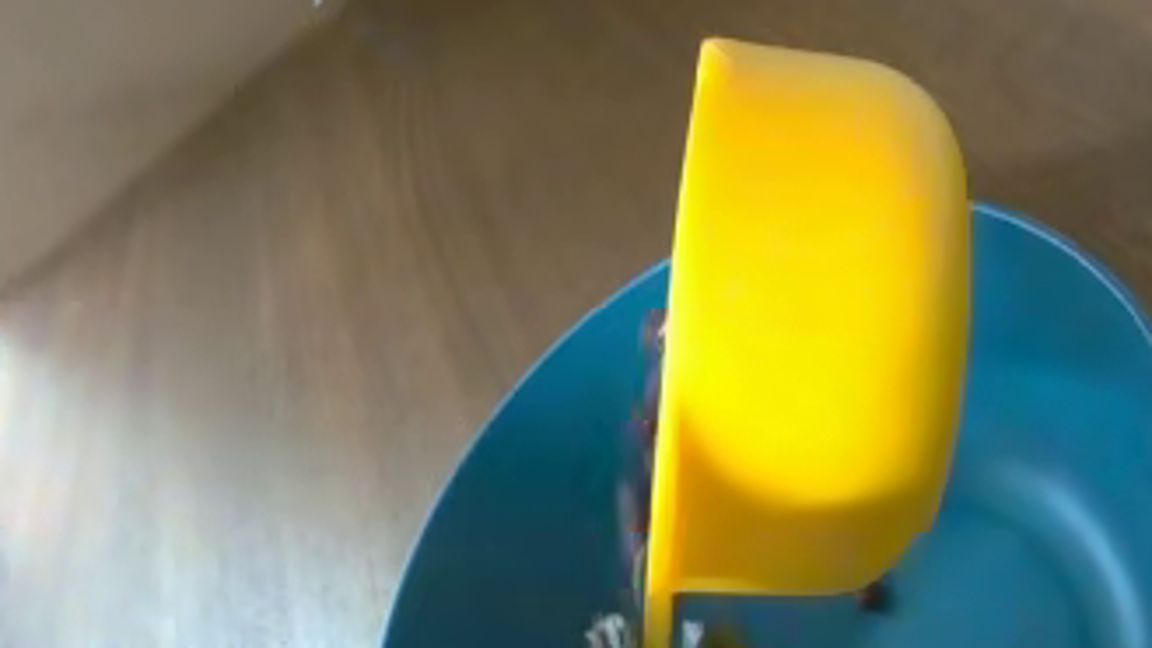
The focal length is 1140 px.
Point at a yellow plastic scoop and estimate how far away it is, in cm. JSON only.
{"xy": [814, 331], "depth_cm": 9.8}
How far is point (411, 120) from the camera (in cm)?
68.3
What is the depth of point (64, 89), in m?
0.875
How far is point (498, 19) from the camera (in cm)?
70.8
